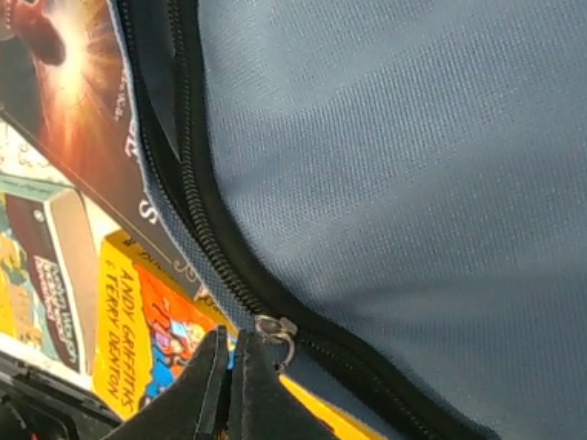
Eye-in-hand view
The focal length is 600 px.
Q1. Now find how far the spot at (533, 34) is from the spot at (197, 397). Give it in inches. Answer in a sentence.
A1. From the spot at (197, 397) to the spot at (533, 34) it is 5.2in.

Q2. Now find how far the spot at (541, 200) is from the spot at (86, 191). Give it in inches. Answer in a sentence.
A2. From the spot at (86, 191) to the spot at (541, 200) it is 10.3in.

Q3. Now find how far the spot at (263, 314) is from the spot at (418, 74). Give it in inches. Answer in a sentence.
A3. From the spot at (418, 74) to the spot at (263, 314) it is 3.6in.

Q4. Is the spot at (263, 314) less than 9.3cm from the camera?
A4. no

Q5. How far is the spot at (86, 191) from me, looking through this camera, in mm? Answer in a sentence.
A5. The spot at (86, 191) sits 350mm from the camera.

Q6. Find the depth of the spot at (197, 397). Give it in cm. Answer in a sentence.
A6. The z-distance from the camera to the spot at (197, 397) is 9.5cm.

